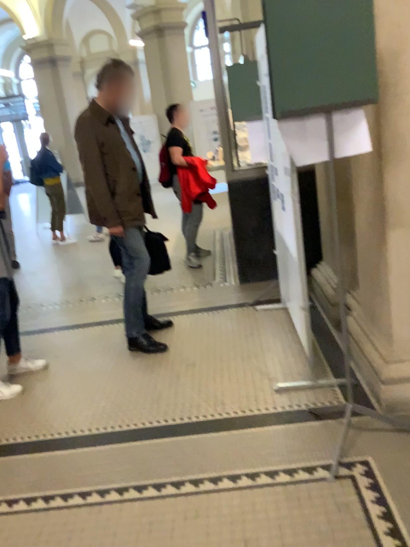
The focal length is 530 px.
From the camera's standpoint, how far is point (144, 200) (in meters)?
3.76

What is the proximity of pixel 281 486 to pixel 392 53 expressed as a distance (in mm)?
1822

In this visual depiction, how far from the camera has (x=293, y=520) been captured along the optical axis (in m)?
1.94

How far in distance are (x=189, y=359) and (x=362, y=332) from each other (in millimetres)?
1114

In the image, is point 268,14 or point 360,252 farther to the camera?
point 360,252

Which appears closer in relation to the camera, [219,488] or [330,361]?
[219,488]

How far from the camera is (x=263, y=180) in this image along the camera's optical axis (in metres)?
4.41

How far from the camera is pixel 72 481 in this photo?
2334 millimetres

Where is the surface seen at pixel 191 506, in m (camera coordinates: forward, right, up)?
(2.08, -0.05, -0.91)

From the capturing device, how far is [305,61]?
191 cm

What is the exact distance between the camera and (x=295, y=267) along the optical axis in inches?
124

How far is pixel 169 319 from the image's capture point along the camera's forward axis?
4.17 meters

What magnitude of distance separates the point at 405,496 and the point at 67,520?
1304mm

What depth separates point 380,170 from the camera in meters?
2.34

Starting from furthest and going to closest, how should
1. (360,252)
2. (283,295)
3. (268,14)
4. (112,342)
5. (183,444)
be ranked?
(112,342) → (283,295) → (360,252) → (183,444) → (268,14)

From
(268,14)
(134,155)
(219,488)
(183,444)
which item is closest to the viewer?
(268,14)

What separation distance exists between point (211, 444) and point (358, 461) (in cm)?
67

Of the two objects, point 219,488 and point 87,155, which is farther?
point 87,155

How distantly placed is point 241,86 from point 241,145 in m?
0.43

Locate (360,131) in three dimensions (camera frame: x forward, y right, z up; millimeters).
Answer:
(2107, 624, 572)

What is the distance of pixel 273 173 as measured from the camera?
8.56ft

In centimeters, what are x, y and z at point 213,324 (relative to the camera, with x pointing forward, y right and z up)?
(397, 7, -39)

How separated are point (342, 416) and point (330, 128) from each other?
51.5 inches
